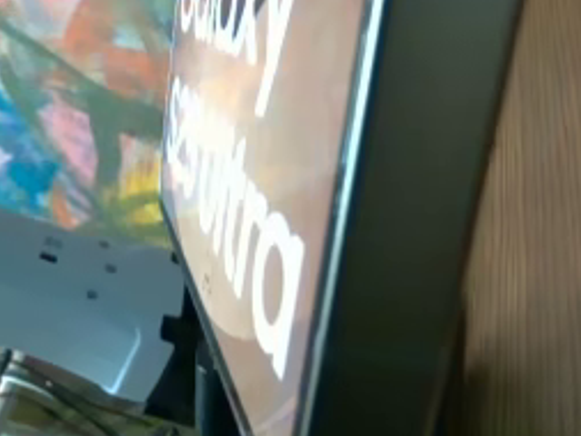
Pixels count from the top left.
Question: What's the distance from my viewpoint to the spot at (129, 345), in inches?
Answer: 13.3 inches

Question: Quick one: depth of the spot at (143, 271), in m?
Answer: 0.356 meters

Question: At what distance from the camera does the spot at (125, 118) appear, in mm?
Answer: 1115 millimeters

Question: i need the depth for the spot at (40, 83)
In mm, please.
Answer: 1086 millimeters

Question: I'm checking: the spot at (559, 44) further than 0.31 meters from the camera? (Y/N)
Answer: Y

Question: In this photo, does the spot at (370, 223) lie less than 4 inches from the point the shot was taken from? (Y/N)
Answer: Y

